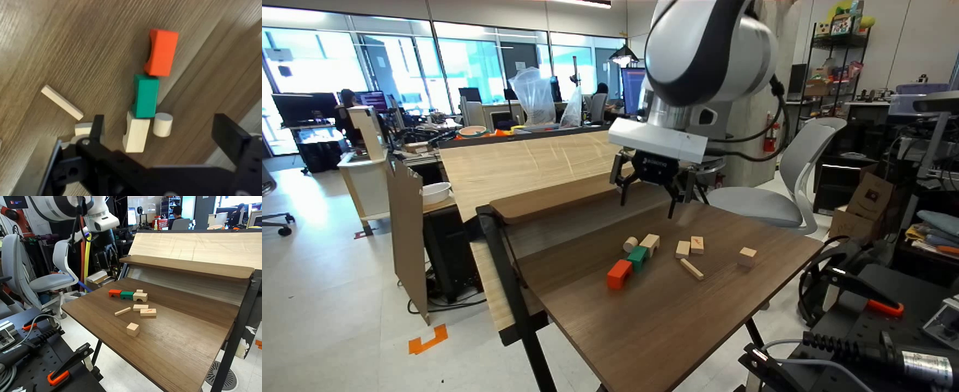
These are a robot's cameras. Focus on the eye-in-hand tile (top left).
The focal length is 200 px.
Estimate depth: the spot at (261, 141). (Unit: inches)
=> About 4.6 in from the camera.
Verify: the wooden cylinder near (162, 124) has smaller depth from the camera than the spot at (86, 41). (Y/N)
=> N
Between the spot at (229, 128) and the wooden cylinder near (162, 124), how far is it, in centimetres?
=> 18.6 cm or so.
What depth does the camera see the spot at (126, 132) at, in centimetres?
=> 32.4 cm or so.
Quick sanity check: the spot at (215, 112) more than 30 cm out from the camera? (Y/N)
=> Y
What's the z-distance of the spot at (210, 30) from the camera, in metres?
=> It's about 0.307 m away.
